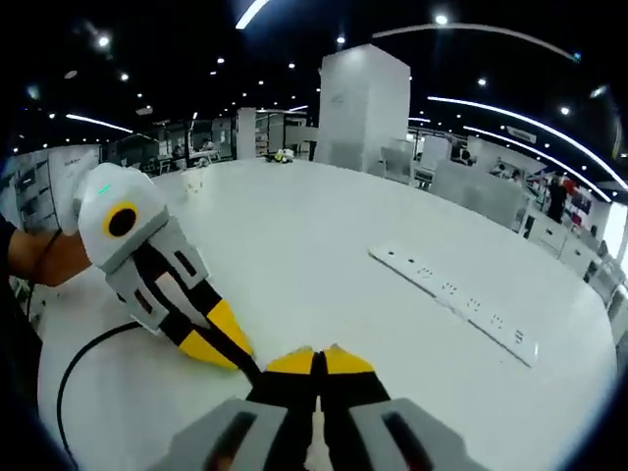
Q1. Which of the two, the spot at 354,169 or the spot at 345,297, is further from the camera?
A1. Comparing the spot at 354,169 with the spot at 345,297, the object at greater depth is the spot at 354,169.

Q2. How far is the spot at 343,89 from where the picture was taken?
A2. Relative to the camera, the spot at 343,89 sits at a depth of 225.0 centimetres.

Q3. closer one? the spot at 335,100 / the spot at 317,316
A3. Between the spot at 335,100 and the spot at 317,316, the one closer to the camera is the spot at 317,316.

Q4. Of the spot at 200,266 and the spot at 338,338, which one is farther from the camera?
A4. Of the spot at 338,338 and the spot at 200,266, the camera is farther from the spot at 338,338.

